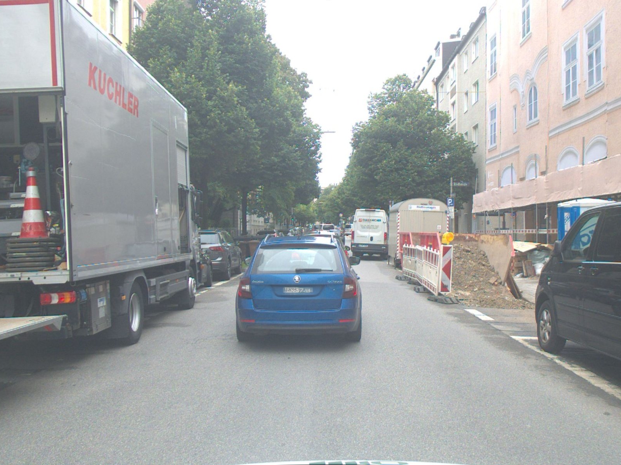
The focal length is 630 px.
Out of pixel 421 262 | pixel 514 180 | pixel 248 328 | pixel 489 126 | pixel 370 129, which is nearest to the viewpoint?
pixel 248 328

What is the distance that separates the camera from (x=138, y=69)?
9039mm

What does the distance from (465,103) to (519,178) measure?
1902 cm

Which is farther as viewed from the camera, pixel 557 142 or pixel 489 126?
pixel 489 126

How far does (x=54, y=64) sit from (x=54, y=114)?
2.00 feet

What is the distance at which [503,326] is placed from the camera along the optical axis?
10624 mm

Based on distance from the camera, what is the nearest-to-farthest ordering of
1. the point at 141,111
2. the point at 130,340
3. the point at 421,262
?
the point at 130,340, the point at 141,111, the point at 421,262

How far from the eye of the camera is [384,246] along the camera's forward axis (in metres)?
33.6

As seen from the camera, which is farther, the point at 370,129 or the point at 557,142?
the point at 370,129

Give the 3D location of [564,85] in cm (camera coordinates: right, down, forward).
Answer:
(905, -501, 2205)

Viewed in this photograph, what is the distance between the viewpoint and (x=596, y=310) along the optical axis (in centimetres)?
696

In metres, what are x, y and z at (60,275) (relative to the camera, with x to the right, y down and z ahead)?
(-2.54, 0.42, 6.44)

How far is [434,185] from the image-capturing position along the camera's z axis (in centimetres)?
3902

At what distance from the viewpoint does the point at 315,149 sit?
122ft

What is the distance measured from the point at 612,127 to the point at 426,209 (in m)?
9.12

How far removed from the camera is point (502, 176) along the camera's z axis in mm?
30172

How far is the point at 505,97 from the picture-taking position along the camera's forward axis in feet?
96.9

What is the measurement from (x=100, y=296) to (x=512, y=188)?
21514 millimetres

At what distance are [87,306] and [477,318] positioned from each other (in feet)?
23.4

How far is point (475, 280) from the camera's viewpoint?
15.6m

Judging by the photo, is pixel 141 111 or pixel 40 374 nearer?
pixel 40 374

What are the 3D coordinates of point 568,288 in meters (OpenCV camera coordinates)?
(3.26, 0.68, 7.85)

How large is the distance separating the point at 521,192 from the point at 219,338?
61.2ft
